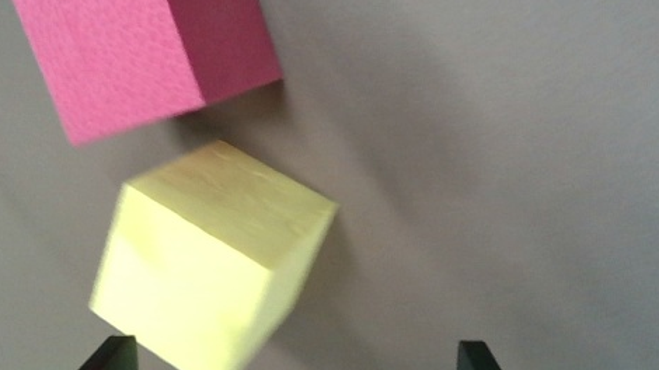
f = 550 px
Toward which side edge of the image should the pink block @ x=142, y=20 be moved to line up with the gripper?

Right

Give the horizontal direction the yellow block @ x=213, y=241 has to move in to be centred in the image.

Right

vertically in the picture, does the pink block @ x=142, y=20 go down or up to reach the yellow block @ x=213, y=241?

Down

